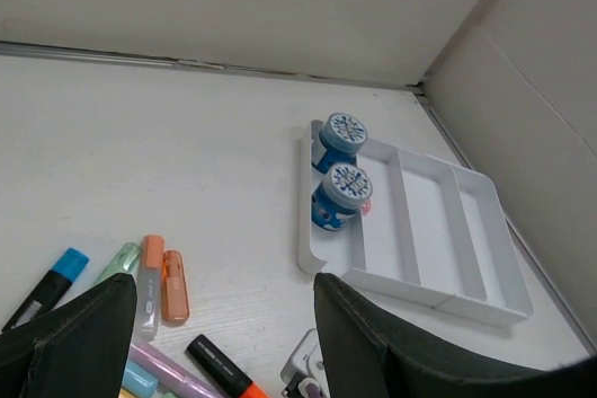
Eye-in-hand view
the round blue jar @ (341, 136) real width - 6.1 cm.
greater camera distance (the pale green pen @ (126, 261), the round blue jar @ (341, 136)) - The round blue jar.
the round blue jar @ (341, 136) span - 8.8 cm.
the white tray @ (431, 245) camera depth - 65.5 cm.
